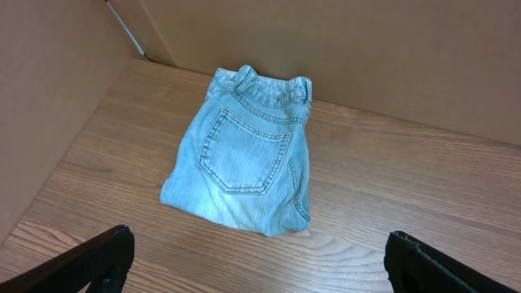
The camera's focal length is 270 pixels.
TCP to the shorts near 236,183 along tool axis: 10.6 inches
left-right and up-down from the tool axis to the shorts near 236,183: left: 1.5 inches and down: 6.2 inches
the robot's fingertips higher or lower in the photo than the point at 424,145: lower
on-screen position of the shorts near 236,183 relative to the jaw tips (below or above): above
